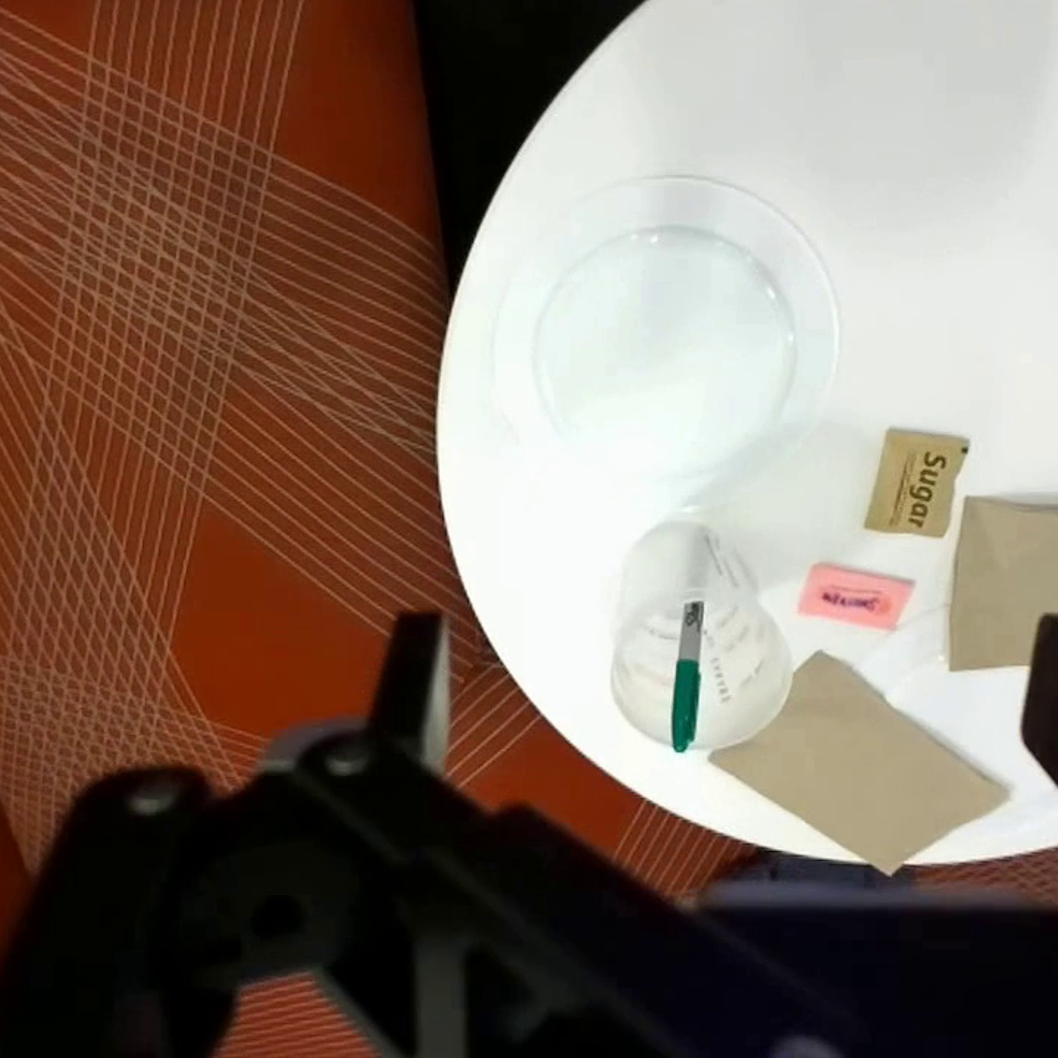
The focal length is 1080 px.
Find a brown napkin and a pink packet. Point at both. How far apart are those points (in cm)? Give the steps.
Brown napkin: at (847, 761), depth ~ 69.9 cm
Pink packet: at (853, 597), depth ~ 65.1 cm
Gap in the image plane ~ 11.0 cm
Depth gap = 69.9 - 65.1 = 4.8 cm
Total distance = sqrt(gap in the image plane**2 + depth gap**2) = sqrt(11.0**2 + 4.8**2) = 12.0 cm
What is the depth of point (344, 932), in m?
0.117
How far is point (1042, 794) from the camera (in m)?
0.704
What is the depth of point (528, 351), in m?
0.585
